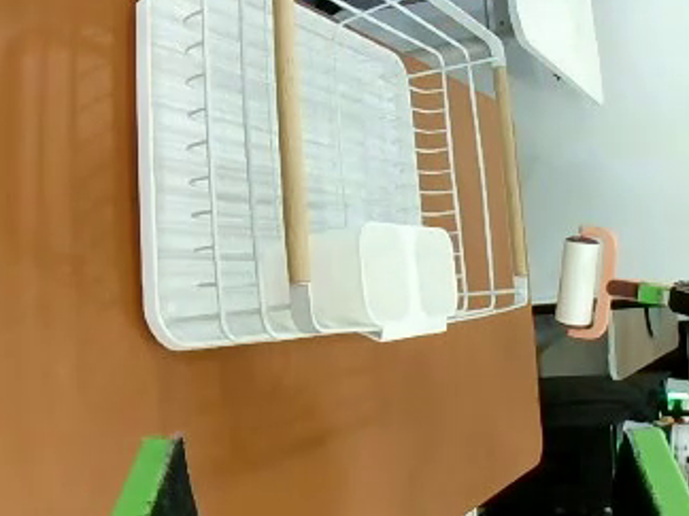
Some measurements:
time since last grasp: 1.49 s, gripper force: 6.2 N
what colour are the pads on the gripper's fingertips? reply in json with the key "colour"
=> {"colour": "green"}
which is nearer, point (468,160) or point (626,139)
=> point (468,160)
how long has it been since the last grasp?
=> it's been 1.49 s since the last grasp.
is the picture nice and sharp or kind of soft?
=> kind of soft, low detail
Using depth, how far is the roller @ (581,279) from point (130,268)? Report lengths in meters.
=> about 0.559 metres
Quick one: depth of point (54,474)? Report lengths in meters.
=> about 0.455 metres
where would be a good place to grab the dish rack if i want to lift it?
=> by the two side handles
